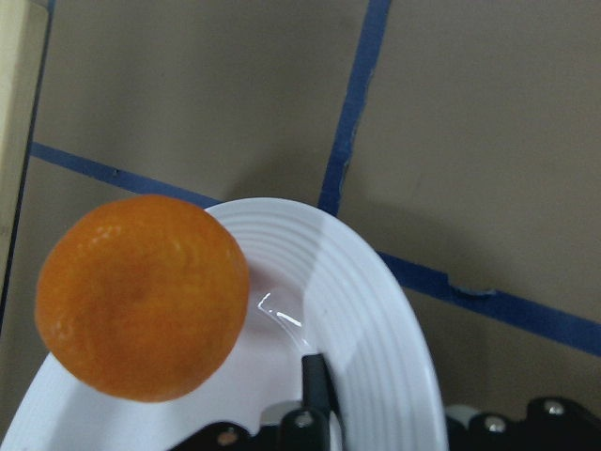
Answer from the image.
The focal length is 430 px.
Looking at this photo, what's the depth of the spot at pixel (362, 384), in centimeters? 12.7 cm
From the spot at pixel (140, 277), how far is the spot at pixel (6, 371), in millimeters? 267 mm
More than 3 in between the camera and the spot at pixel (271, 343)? yes
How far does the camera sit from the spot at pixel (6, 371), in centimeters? 31.4 cm
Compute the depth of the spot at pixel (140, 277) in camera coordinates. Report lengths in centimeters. 12.8 cm
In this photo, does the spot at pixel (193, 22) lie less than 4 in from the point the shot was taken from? no
